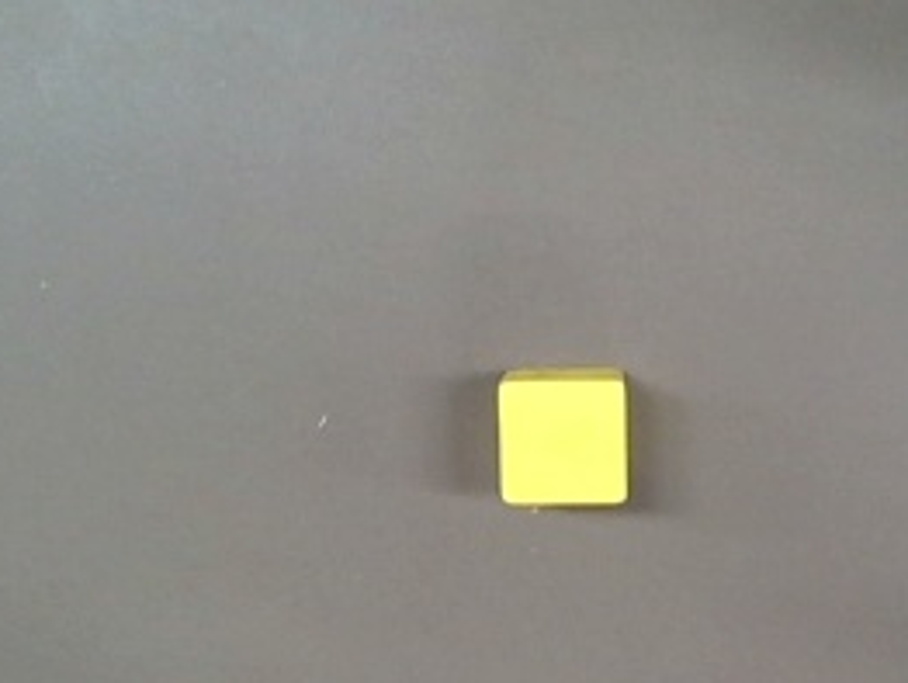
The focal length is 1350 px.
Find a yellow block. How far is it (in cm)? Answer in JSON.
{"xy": [566, 459], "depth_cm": 52.7}
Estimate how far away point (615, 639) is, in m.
0.594
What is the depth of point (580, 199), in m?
0.557
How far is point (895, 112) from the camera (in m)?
0.549
